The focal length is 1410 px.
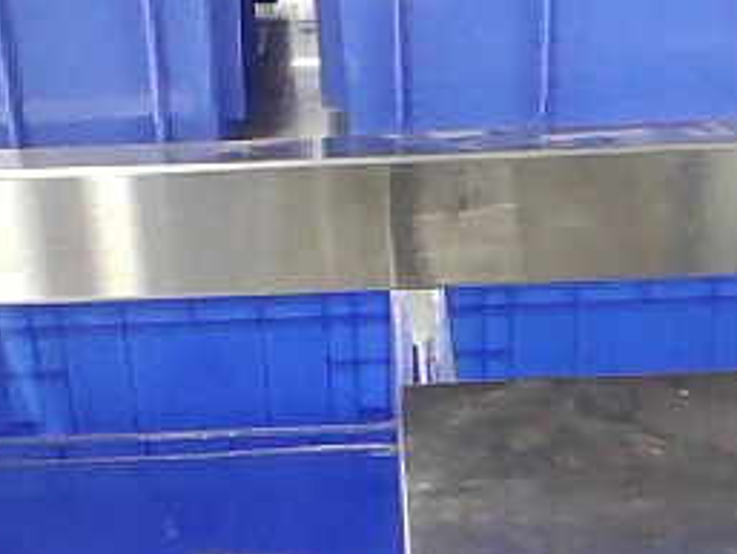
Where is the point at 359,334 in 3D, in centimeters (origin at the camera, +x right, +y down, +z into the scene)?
(-0.9, 5.7, 138.5)

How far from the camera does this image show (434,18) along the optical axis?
65.6 cm

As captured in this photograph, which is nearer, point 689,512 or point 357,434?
point 689,512

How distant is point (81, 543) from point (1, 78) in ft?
1.793

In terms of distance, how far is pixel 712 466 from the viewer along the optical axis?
542mm

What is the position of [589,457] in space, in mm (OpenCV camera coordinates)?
(87, 71, 555)

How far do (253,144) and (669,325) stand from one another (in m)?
0.872

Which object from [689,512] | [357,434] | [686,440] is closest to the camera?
[689,512]

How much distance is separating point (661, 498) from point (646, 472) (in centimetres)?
2.0

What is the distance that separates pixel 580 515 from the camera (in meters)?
0.516

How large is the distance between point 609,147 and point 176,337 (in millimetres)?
849

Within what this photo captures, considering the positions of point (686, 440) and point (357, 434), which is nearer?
point (686, 440)

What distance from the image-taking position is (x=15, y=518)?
3.503 ft

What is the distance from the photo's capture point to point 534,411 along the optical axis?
23.39 inches

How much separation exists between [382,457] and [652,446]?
52.6 centimetres

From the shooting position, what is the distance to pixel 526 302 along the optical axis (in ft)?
4.579

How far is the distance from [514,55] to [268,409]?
798 mm

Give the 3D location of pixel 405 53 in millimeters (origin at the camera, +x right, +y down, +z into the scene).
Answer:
(17, -104, 664)

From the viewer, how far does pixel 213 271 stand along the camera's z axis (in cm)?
59.9

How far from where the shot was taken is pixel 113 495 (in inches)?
41.96

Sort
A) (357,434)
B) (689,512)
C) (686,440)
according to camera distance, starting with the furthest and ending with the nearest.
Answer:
(357,434) → (686,440) → (689,512)

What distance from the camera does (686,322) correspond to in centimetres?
141.2
